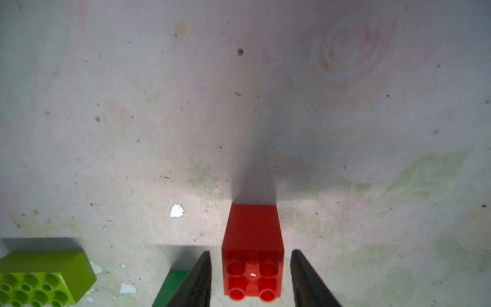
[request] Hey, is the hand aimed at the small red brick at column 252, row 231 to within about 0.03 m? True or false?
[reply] True.
